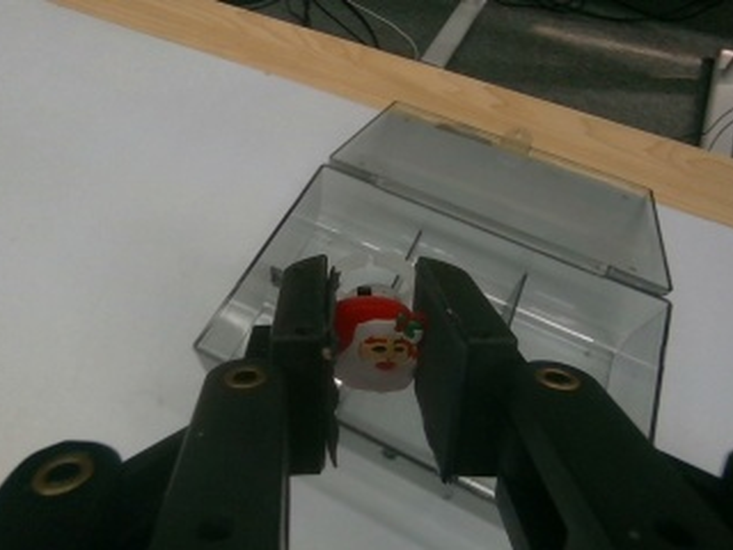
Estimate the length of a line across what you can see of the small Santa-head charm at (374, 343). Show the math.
Real span: about 1.9 cm
Opposite edges: (366, 388), (384, 295)
Span in pixels = sqrt((384 - 366)^2 + (388 - 295)^2) = 95 px
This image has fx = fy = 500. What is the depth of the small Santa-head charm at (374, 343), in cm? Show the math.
Distance from the camera = focal length * real span / span in pixels = 500 * 1.9 / 95 = 10.0 cm
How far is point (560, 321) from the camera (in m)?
0.264
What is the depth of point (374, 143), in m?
0.342
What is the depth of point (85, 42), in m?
0.392
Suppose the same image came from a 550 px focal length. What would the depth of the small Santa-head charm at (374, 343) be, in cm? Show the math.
Distance from the camera = focal length * real span / span in pixels = 550 * 1.9 / 95 = 11.0 cm
